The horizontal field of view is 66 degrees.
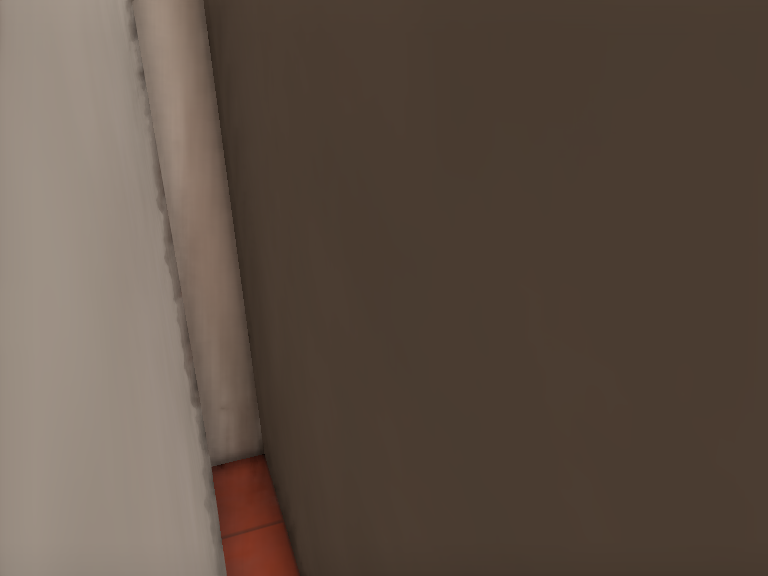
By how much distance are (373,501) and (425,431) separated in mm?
131

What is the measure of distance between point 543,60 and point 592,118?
2.2 centimetres

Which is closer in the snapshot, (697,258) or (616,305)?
(697,258)

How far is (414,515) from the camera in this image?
28.6 centimetres

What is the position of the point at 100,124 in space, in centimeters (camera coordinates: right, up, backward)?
(-7.1, 4.1, -14.7)

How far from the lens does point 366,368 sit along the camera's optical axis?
32.7 centimetres

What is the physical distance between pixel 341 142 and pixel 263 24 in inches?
8.37

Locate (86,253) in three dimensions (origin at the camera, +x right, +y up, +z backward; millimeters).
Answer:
(-48, 6, -94)

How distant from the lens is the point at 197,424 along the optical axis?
0.605m

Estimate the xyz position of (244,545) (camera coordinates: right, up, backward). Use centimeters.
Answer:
(-21.7, -40.0, -91.3)

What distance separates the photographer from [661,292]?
113 millimetres

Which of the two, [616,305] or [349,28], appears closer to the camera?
[616,305]

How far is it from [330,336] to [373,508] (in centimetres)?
11.5

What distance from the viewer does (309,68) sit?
0.343m

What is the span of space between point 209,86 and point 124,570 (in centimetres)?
93.7

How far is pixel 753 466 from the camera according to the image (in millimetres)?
100

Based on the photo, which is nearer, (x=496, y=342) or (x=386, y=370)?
(x=496, y=342)

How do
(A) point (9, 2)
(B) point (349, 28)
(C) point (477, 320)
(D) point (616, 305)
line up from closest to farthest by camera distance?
(A) point (9, 2)
(D) point (616, 305)
(C) point (477, 320)
(B) point (349, 28)

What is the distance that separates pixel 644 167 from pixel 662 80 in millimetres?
16

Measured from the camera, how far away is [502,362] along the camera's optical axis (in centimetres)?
17.8

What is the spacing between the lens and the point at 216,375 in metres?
1.059

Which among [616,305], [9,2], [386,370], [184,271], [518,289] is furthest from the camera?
[184,271]

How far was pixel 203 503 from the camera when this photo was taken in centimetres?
41.3
